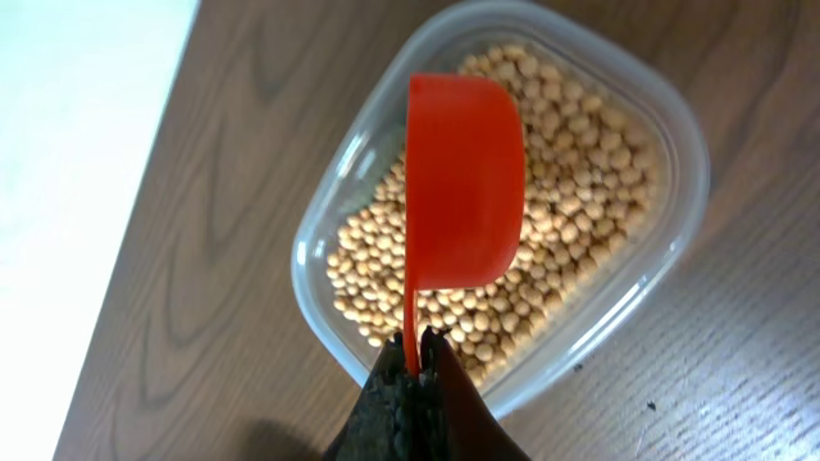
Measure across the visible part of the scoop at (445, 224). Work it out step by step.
Real size ≈ 2.9 cm
Edge pixels: (406, 224), (520, 226)
Size in the image = √((520 - 406)² + (226 - 224)²) = 114 px
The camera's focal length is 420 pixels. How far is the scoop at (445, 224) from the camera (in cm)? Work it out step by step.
Distance = focal length × real size / size in the image = 420 × 2.9 / 114 = 10.7 cm
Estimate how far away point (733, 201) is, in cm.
17.2
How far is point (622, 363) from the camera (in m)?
0.199
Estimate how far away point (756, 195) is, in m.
0.168
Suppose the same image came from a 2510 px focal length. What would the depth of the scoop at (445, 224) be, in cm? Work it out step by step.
Distance = focal length × real size / size in the image = 2510 × 2.9 / 114 = 63.9 cm
